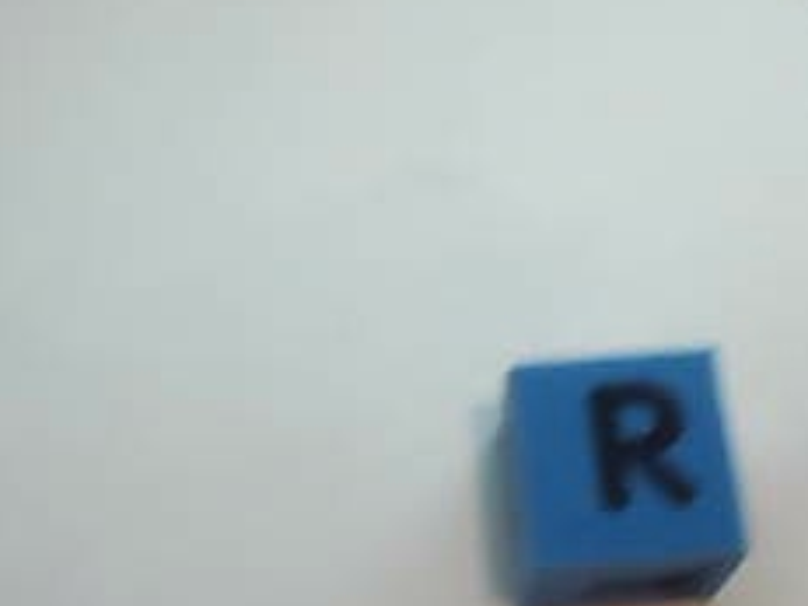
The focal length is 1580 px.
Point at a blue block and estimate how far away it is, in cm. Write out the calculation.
Pixel: (617, 457)
Edges: (507, 490), (734, 471)
Span in pixels = √((734 - 507)² + (490 - 471)²) = 228 px
Actual span ≈ 5.3 cm
Depth = focal length · actual span / span in pixels = 1580 · 5.3 / 228 = 36.7 cm
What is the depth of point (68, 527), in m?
0.40
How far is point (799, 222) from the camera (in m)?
0.46
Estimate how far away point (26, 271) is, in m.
0.42
